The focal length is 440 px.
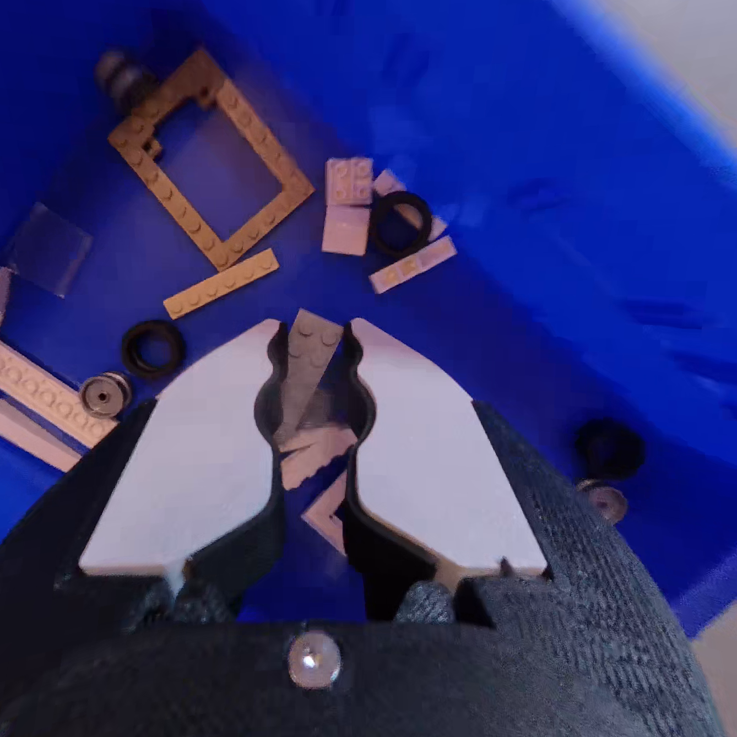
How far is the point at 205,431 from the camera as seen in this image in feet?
0.27

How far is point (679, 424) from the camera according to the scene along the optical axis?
180 mm

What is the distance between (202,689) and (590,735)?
0.04 meters

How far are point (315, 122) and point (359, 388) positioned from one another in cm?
11.5

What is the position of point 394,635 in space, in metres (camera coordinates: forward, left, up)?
(0.054, -0.002, -0.031)

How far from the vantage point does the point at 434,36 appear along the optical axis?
9.4 centimetres

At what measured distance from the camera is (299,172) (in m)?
0.16

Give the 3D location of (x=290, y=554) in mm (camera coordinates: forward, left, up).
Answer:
(199, 37, -83)

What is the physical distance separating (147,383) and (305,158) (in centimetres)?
11.1

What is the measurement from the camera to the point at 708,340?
0.12 meters

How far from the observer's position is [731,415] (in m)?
0.15

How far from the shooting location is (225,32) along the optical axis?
15.2 cm

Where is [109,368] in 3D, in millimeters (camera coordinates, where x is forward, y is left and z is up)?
(175, 110, 0)

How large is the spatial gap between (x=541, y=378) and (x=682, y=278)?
8.6cm

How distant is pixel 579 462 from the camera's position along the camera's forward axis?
0.20 meters

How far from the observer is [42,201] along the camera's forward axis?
0.16 meters
